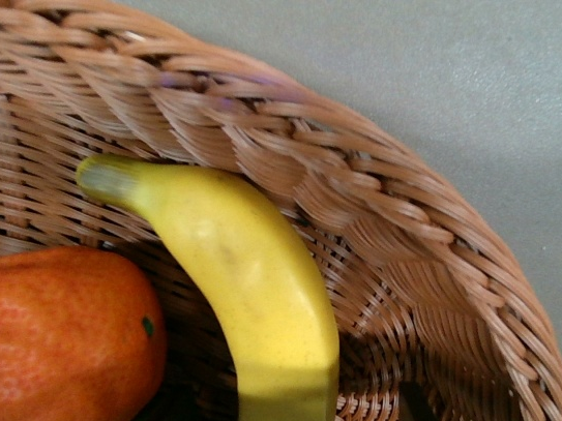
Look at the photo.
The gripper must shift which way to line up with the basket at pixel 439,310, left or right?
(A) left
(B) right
(B)
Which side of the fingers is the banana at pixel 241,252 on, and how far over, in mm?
15 millimeters to the left
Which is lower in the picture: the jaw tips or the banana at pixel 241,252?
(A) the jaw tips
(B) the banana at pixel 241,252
(A)
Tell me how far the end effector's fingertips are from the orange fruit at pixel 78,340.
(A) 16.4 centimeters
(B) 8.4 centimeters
(B)
